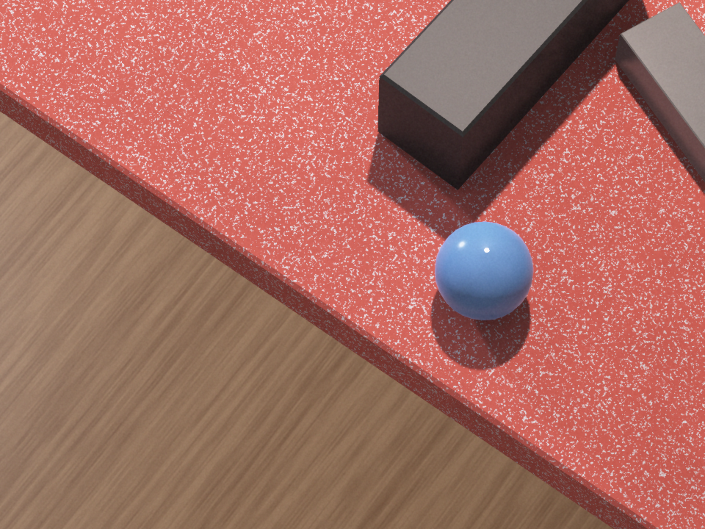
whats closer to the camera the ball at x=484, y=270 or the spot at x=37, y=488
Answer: The ball at x=484, y=270, by the look of it.
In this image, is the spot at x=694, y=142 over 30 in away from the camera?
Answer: Yes
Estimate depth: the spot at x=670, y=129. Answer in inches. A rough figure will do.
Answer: I'd estimate 43 in.
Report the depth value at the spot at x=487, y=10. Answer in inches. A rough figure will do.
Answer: 42 in from the camera.
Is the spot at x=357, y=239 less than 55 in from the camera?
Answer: Yes
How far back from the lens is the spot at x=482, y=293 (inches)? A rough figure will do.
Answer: Estimated at 40 in.
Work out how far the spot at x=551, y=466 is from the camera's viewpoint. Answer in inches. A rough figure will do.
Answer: 41 in, roughly.
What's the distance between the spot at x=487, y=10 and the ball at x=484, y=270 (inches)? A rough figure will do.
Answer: I'd say 5 in.
